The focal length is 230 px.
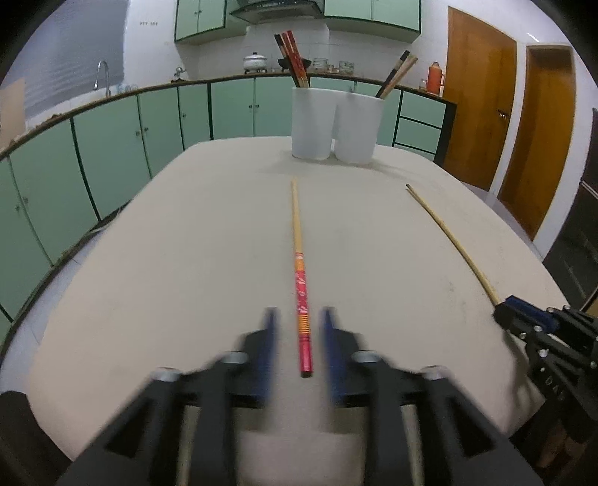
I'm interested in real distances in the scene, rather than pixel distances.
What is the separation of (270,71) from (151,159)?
156.1 centimetres

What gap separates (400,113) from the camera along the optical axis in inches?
56.56

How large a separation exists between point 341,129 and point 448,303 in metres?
0.31

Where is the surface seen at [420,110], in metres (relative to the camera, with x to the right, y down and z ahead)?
(0.957, -1.142, 1.364)

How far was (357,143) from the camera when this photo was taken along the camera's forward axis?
0.35m

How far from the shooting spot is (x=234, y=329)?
0.13 meters

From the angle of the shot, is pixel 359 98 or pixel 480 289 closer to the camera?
pixel 480 289

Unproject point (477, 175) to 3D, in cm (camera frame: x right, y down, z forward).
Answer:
(206.2, -91.9, 193.4)

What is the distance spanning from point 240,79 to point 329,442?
2.25 meters

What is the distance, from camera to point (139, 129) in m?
1.09

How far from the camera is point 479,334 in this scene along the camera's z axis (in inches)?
4.87

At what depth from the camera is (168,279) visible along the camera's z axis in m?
0.15

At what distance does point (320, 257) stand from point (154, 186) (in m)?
0.27

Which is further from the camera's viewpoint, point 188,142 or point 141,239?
point 188,142

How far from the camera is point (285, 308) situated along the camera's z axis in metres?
0.14

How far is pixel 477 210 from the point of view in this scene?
0.28m

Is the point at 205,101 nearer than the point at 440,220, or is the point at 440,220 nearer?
the point at 440,220
